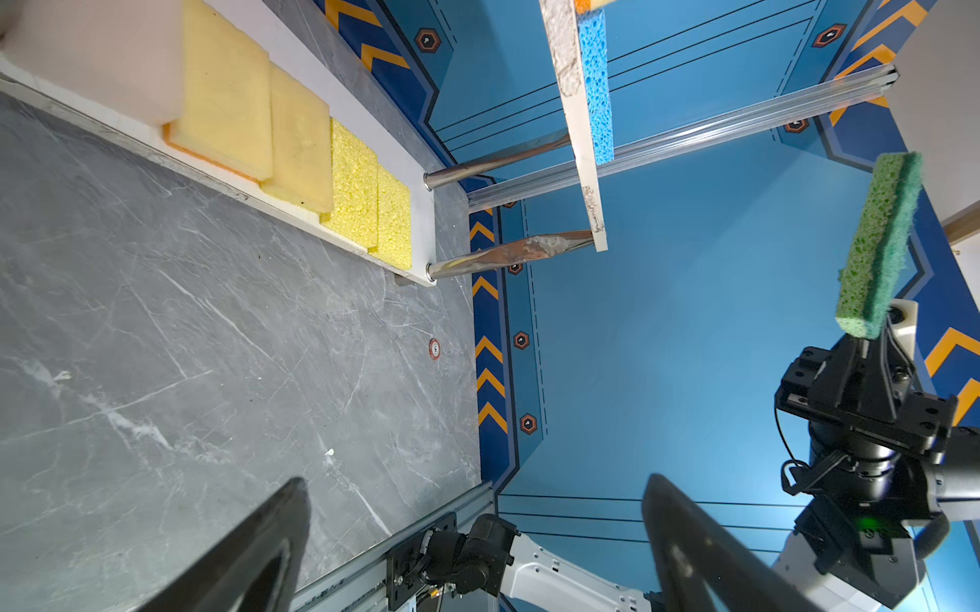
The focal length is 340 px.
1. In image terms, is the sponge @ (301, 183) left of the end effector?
yes
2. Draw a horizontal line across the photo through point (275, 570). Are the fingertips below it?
no
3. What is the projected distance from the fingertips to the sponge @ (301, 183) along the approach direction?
about 281 millimeters
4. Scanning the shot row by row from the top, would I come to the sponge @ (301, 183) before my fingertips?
yes
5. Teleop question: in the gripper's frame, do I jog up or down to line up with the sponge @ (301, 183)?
up
